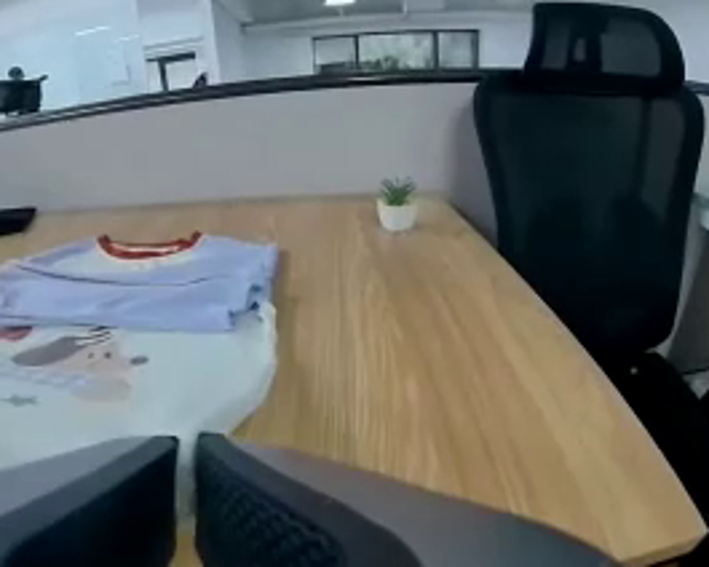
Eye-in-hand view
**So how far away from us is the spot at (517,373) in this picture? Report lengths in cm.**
About 41.0 cm.

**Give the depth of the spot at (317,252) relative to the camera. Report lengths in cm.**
About 63.9 cm.

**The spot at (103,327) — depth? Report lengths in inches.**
About 16.1 in.

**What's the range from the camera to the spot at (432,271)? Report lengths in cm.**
About 59.5 cm.

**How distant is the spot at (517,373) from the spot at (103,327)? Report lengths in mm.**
About 447 mm.

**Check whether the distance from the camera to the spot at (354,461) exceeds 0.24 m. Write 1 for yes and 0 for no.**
1

